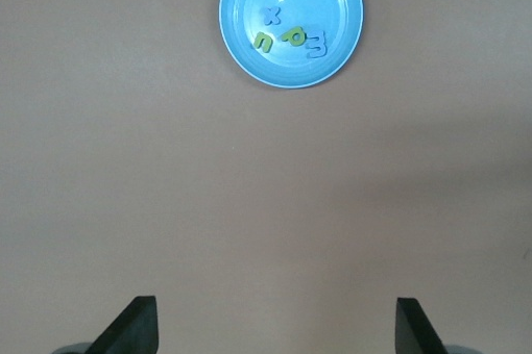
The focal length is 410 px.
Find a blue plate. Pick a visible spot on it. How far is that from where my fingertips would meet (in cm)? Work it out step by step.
Where the fingertips would meet: at (276, 320), depth ≈ 16.4 cm
Blue plate: at (290, 2), depth ≈ 57.2 cm
Forward = object depth - fingertip depth = 57.2 - 16.4 = 40.8 cm
Right of the fingertips ≈ -0.6 cm
Down from the fingertips ≈ -29.7 cm
Straight-line distance = √(forward² + right² + down²) = √(40.8² + (-0.6)² + (-29.7)²) = 50.5 cm
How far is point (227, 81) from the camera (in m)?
0.60
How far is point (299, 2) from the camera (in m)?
0.57
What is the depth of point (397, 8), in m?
0.58
